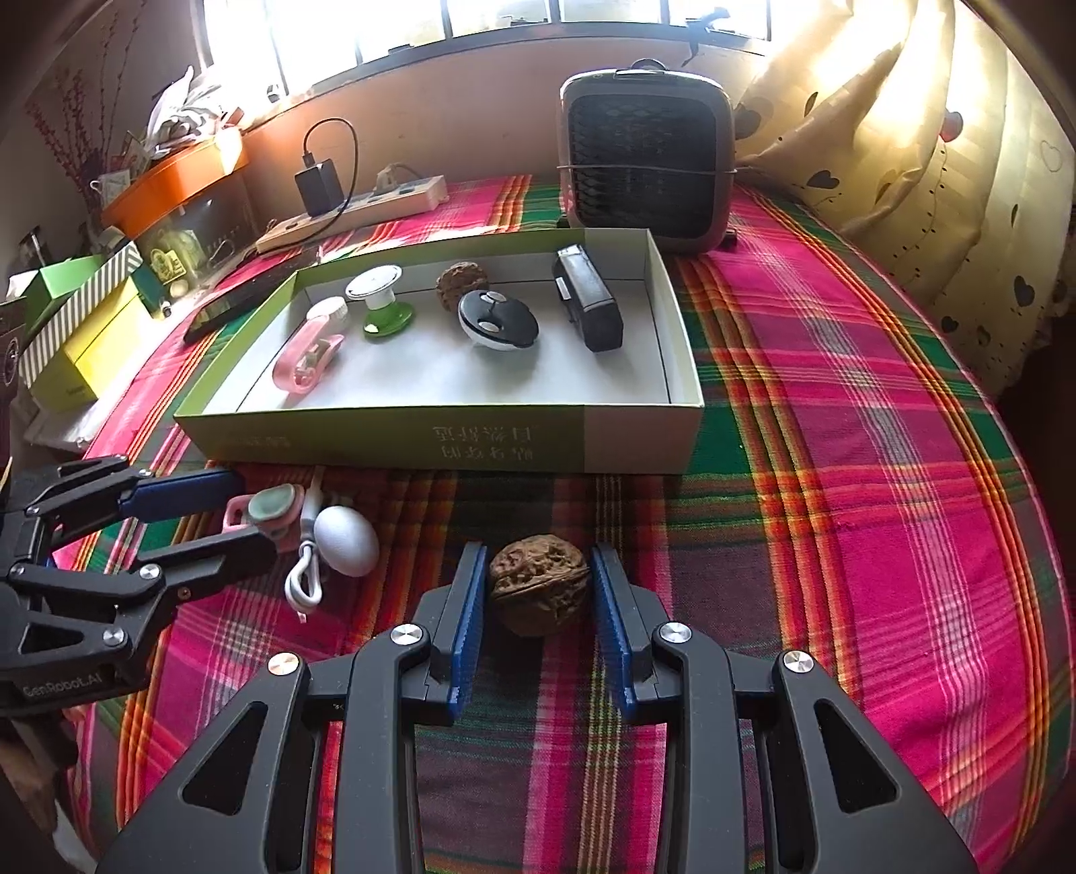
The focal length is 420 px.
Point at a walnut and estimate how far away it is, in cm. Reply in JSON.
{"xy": [539, 592], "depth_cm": 10.3}
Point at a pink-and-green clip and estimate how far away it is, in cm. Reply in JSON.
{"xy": [266, 508], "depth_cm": 13.0}
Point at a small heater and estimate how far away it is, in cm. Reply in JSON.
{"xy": [646, 169], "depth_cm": 20.9}
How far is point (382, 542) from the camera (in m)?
0.142
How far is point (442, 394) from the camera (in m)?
0.185
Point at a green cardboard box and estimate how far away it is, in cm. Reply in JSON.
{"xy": [633, 444], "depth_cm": 13.3}
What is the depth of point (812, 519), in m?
0.126
